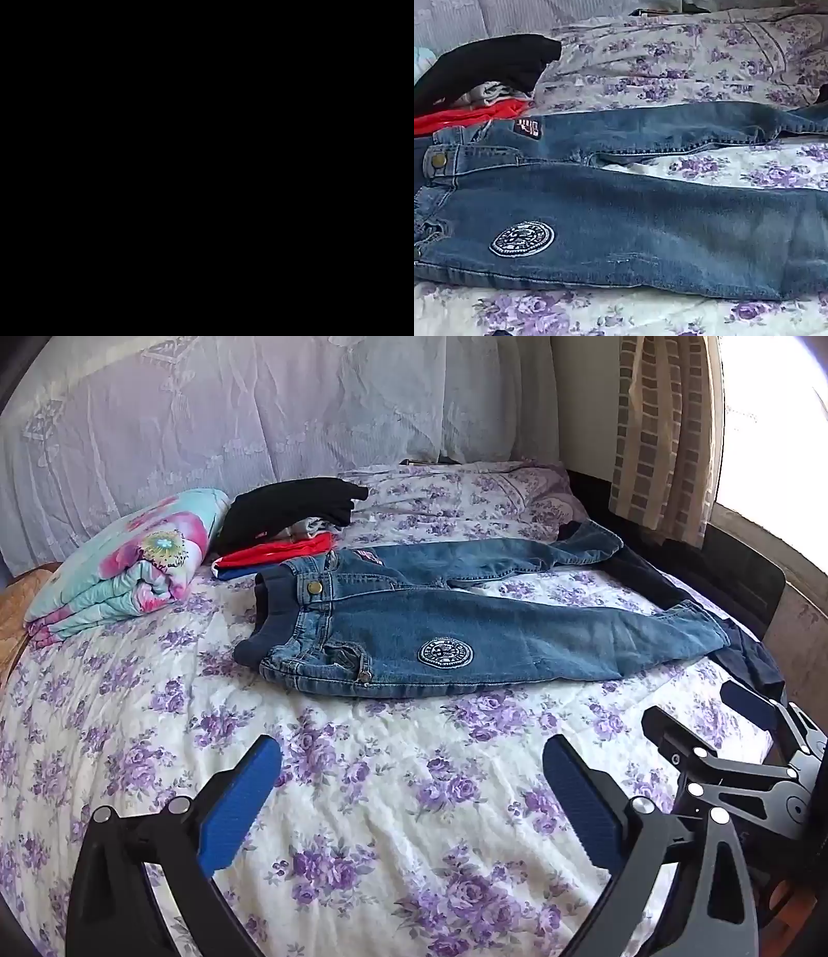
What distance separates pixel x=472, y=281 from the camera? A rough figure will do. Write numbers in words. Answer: two hundred sixty millimetres
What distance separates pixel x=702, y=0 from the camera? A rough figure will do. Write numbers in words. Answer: eight hundred ten millimetres
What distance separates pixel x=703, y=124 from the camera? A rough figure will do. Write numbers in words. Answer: four hundred ninety-five millimetres
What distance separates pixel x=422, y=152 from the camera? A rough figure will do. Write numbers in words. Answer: four hundred ten millimetres
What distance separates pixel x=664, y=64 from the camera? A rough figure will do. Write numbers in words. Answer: seven hundred eighteen millimetres
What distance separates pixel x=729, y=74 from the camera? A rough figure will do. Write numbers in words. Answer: six hundred ninety-five millimetres
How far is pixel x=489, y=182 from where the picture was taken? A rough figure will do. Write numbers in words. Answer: three hundred ninety millimetres
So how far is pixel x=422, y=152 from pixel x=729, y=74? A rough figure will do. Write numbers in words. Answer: five hundred thirty-two millimetres
